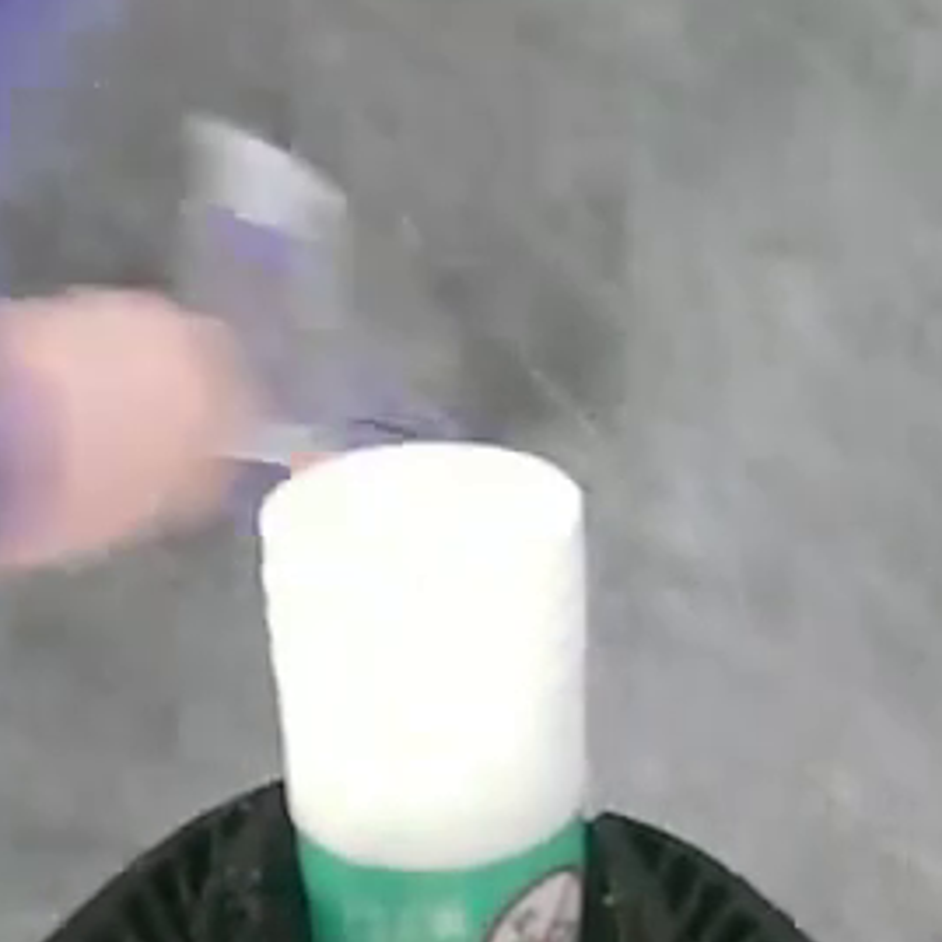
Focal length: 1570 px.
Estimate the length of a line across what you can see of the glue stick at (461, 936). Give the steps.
Actual size ≈ 2.0 cm
Edge pixels: (316, 939), (575, 935)
Size in the image = √((575 - 316)² + (939 - 935)²) = 259 px
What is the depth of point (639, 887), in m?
0.123
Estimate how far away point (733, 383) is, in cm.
24.6
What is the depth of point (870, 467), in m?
0.249
